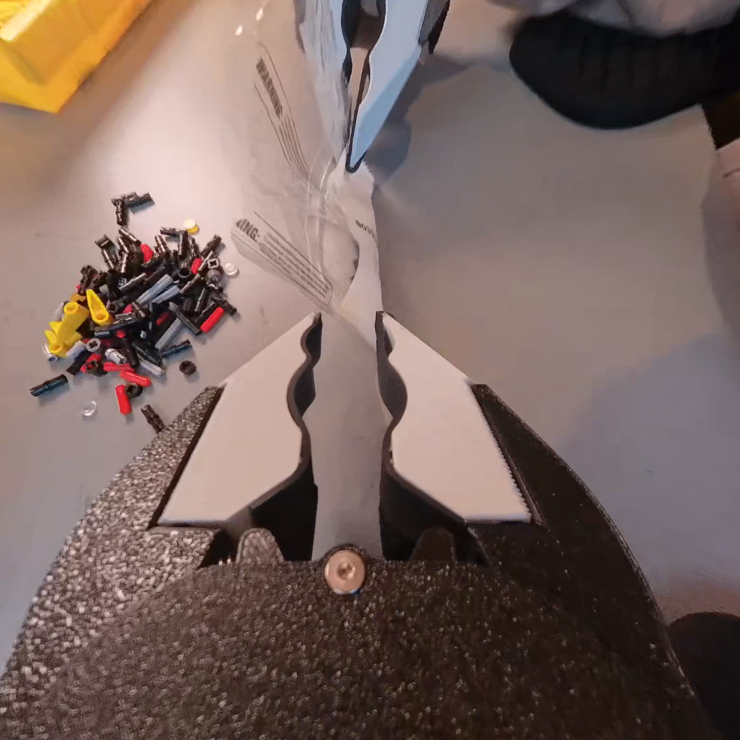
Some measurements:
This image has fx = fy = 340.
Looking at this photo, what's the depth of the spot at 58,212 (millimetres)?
I'd estimate 215 mm.
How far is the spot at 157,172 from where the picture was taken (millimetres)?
227 mm, roughly.
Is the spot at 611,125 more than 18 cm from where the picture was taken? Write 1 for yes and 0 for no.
1
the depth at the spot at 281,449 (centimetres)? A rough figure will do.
It's roughly 8 cm from the lens.
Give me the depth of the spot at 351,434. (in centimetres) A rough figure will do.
Roughly 18 cm.
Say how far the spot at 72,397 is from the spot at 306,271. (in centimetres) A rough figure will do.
Roughly 15 cm.
